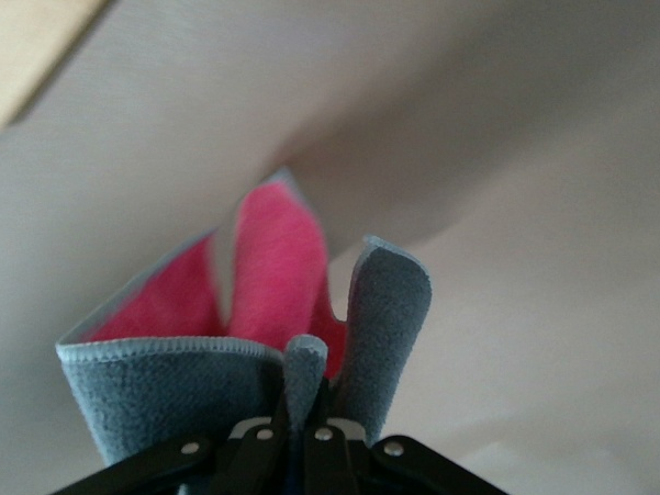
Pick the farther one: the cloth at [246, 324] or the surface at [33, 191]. the surface at [33, 191]
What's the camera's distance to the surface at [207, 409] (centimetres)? around 13.2 centimetres
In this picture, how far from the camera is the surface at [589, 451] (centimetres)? around 48.7 centimetres
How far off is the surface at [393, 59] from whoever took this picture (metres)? around 0.244 metres
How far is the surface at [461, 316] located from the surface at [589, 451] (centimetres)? around 29.2 centimetres
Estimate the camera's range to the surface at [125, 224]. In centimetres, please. around 29.9 centimetres
